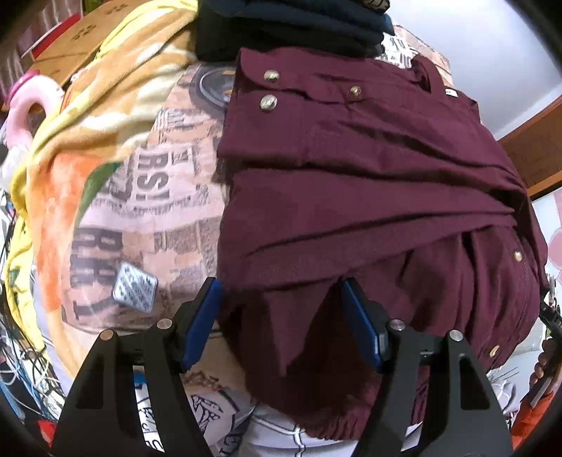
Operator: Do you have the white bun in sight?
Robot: No.
Operator: I need to know which is nearer the camera, pixel (357, 322) or pixel (429, 81).
Robot: Pixel (357, 322).
Operator: how about the maroon garment near (369, 196), is it farther than 24 centimetres from the camera
Robot: No.
Operator: Report the depth difference of pixel (309, 97) with respect to pixel (240, 379).
Robot: Approximately 3.8 centimetres.
